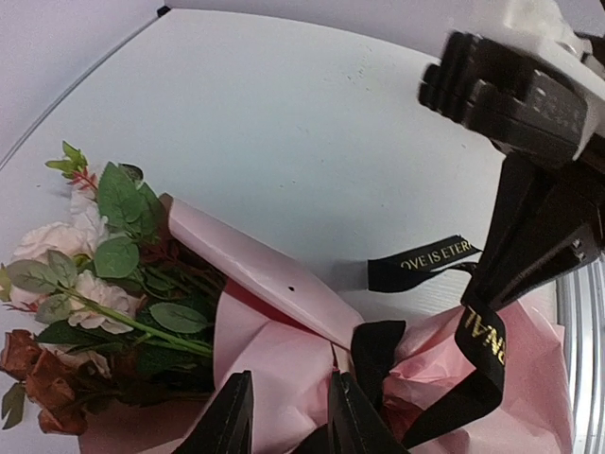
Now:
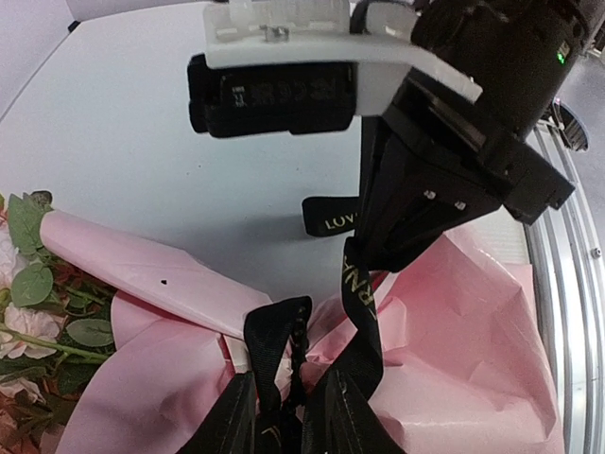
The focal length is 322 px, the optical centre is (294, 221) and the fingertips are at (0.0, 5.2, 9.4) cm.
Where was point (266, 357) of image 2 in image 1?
[371, 368]
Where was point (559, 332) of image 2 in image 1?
[572, 391]
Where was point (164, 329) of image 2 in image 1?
[281, 331]
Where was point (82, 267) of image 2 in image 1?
[210, 259]
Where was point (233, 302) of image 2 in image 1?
[343, 316]
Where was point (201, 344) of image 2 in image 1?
[317, 350]
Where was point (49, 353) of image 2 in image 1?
[126, 330]
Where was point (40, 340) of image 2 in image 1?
[122, 315]
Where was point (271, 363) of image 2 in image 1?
[373, 373]
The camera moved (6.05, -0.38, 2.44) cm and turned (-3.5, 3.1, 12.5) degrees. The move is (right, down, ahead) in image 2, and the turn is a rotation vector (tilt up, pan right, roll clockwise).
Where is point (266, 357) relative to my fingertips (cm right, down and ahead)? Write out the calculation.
Same point in image 1: (371, 368)
Lens distortion: too large to triangulate
Depth ~ 13.9 cm
Right of the camera ~ -1.3 cm
Down from the camera ~ 6.3 cm
Offset = (right, down, depth) - fingertips = (-1.3, 6.3, 13.9) - (0.0, 5.2, 9.4) = (-1.3, 1.1, 4.5) cm
Between the fingers? no
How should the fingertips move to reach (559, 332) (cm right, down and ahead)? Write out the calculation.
Same point in image 1: (572, 391)
Lens distortion: too large to triangulate
Depth ~ 19.8 cm
Right of the camera ~ 22.5 cm
Down from the camera ~ 9.4 cm
Offset = (right, down, depth) - fingertips = (22.5, 9.4, 19.8) - (0.0, 5.2, 9.4) = (22.5, 4.2, 10.4) cm
Between the fingers? no
